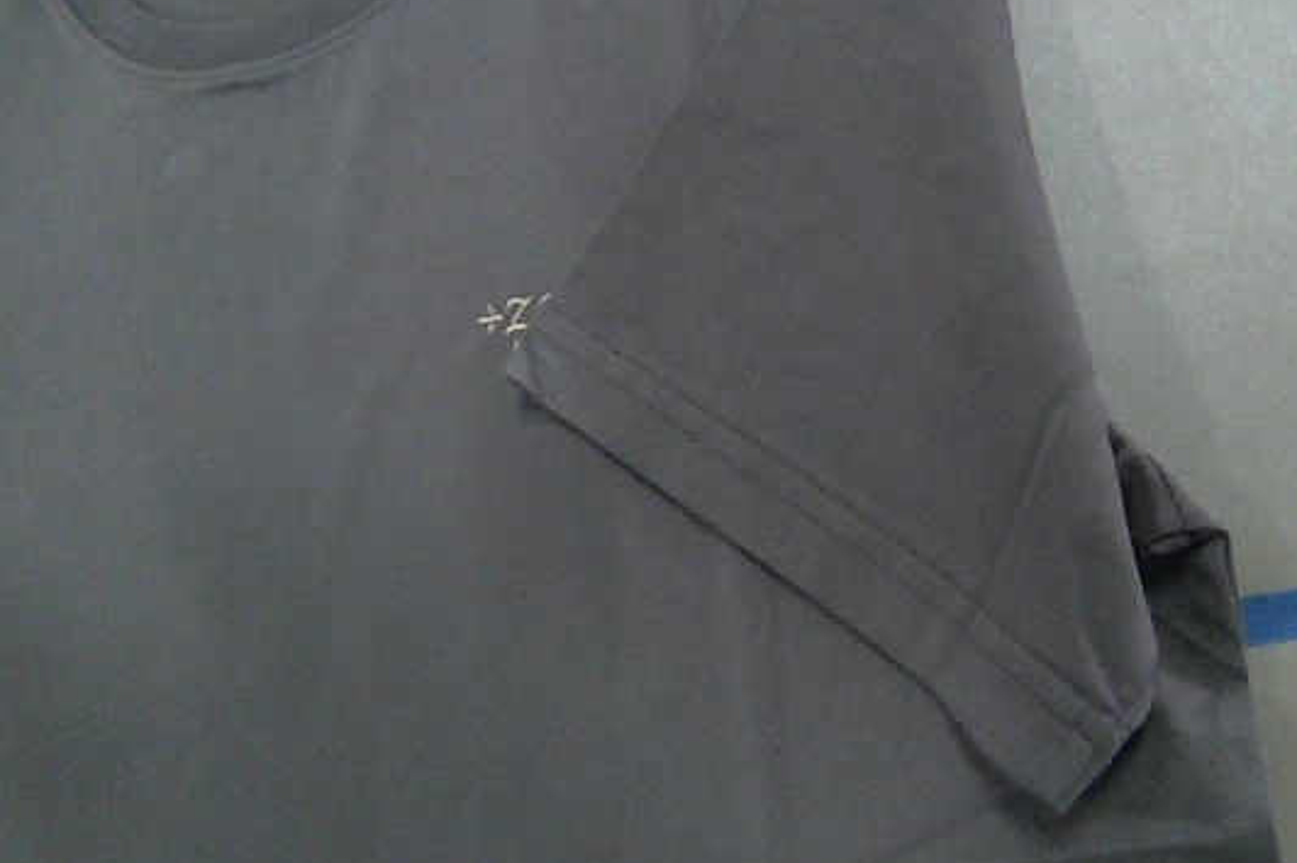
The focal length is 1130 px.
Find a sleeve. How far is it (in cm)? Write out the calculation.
Location: (815, 323)
Opposite edges: (535, 396), (1065, 285)
Span in the image = √((1065 − 535)² + (396 − 285)²) = 541 px
Real span ≈ 13.7 cm
Depth = focal length × real span ÷ span in the image = 1130 × 13.7 ÷ 541 = 28.6 cm
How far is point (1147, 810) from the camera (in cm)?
22.9
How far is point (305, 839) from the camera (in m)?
0.293
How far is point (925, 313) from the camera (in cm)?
26.3
